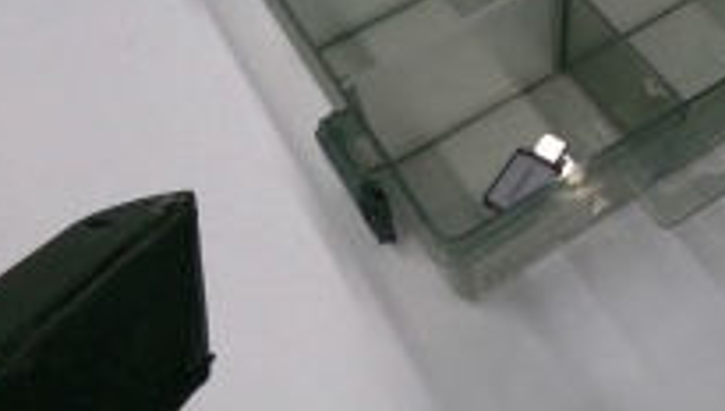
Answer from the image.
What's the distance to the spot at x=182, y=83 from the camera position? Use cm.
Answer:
24.7
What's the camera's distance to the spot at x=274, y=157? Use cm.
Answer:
22.8
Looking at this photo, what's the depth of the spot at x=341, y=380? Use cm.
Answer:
19.5
